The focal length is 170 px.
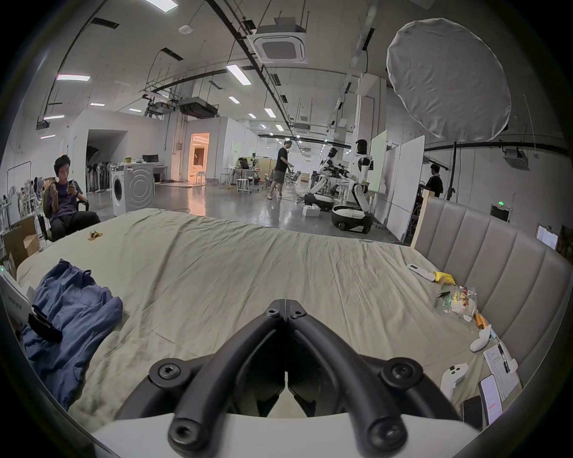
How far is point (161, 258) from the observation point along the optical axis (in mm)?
483

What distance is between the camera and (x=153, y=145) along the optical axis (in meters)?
5.281

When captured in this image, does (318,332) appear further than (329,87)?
No

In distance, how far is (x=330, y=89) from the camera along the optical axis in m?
5.107

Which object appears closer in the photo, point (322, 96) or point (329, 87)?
point (329, 87)

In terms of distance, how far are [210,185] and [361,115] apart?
6259mm

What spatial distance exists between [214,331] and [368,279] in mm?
514

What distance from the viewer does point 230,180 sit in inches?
253.53

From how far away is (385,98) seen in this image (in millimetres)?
4288

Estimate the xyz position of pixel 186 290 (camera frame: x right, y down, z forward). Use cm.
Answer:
(-26.6, 16.2, 38.1)

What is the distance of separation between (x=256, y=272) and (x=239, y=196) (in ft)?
14.550

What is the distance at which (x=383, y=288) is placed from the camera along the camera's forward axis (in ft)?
1.633

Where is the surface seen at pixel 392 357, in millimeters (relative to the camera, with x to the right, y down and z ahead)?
(229, 278, 249)

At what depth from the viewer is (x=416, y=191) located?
1.997 meters

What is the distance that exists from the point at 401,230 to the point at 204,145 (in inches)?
303.68

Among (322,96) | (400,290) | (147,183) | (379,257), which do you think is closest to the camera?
(400,290)

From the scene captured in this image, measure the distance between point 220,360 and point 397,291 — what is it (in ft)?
2.003

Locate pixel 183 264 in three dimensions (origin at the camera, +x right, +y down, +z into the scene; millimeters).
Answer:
(-339, 117, 480)

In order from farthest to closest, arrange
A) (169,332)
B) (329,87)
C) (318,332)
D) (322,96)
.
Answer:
(322,96), (329,87), (169,332), (318,332)

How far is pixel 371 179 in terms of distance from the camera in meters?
3.514

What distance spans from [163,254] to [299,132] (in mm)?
7888

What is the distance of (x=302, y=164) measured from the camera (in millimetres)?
6802

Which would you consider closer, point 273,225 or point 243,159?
point 273,225
